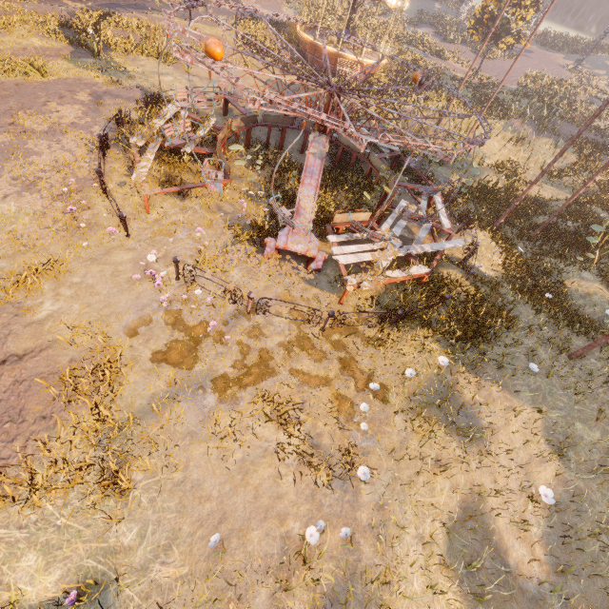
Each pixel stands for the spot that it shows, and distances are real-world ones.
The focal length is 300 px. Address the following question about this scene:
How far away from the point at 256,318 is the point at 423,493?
5147 millimetres

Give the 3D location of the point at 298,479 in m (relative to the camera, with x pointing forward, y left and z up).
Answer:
(5.86, 0.12, -3.36)

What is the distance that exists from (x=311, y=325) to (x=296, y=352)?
0.83 m

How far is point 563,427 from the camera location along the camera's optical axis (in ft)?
24.4

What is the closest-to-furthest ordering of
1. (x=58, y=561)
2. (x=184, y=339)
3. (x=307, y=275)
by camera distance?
(x=58, y=561)
(x=184, y=339)
(x=307, y=275)

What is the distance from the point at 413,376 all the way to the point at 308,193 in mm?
6282

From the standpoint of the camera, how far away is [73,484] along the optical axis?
15.8 feet

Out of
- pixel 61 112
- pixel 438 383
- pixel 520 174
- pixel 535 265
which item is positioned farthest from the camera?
pixel 520 174

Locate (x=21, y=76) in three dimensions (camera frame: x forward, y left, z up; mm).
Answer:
(12305, 11440, 9209)

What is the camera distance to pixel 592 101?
30766 mm

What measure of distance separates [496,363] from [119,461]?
889cm

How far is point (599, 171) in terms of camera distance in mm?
11977

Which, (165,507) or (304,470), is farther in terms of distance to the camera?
(304,470)

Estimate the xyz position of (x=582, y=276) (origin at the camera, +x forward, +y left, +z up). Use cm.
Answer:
(1226, -1120, 113)

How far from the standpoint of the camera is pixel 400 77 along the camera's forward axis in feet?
84.7

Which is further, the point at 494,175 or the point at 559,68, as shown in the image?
the point at 559,68

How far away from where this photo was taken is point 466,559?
545 centimetres

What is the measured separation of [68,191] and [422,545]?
11905 millimetres

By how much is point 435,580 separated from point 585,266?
43.6 ft

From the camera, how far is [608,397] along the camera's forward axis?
8.16 m

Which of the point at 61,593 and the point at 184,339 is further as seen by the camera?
the point at 184,339

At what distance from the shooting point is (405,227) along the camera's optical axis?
1326 cm

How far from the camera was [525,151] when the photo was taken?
76.0 feet
